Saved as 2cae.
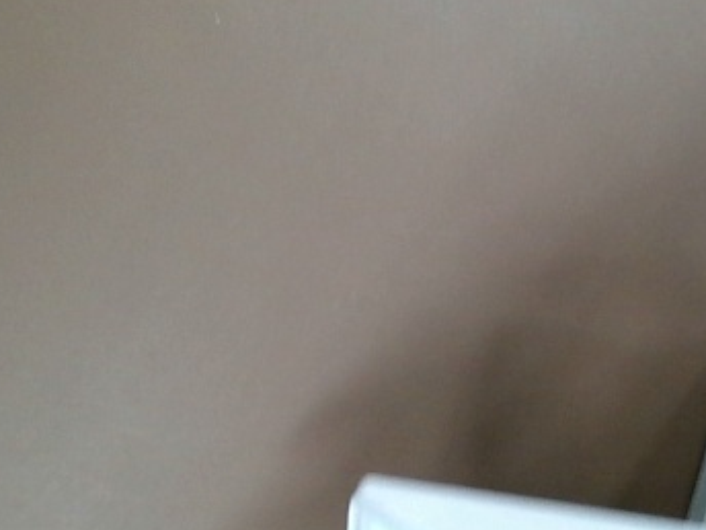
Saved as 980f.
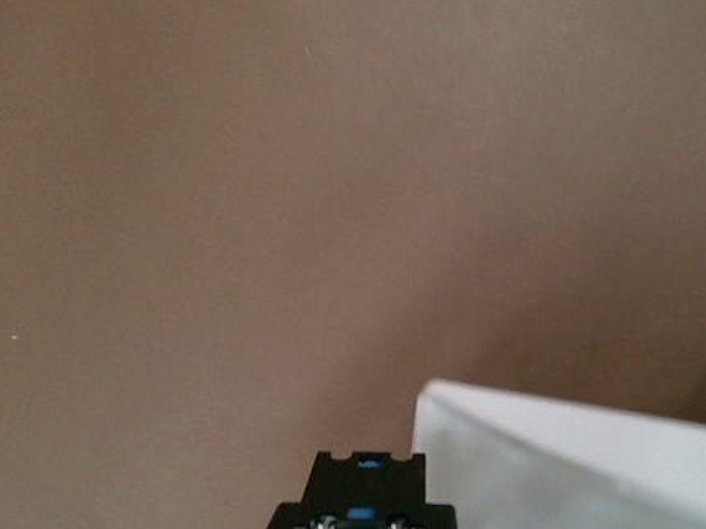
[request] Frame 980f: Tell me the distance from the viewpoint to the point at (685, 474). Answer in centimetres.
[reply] 18.0 centimetres
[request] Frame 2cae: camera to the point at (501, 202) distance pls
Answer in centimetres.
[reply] 43.5 centimetres
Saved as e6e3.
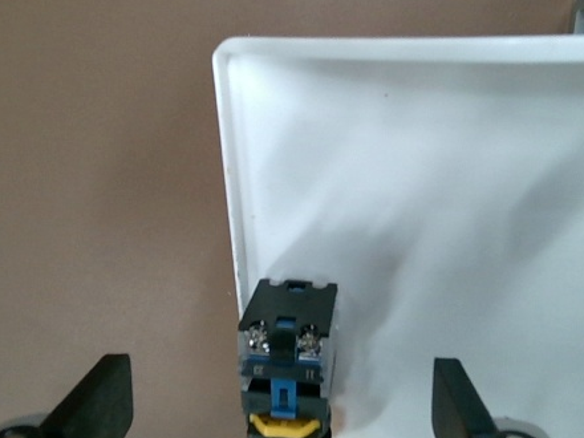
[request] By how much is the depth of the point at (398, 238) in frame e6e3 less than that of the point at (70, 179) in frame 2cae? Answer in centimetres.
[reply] 29.3 centimetres
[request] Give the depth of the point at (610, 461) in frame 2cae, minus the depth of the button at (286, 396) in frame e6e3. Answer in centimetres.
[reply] 27.7 centimetres
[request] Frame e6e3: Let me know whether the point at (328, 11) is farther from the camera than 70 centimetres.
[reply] Nope
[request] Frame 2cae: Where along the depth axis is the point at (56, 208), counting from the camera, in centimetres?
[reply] 48.8 centimetres
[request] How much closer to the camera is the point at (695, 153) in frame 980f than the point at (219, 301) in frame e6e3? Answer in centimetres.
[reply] 8.8 centimetres
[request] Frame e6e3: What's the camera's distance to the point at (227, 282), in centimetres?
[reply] 45.1 centimetres
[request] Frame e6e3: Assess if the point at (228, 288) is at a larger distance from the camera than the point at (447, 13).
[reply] Yep
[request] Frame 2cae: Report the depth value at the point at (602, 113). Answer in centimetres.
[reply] 41.3 centimetres
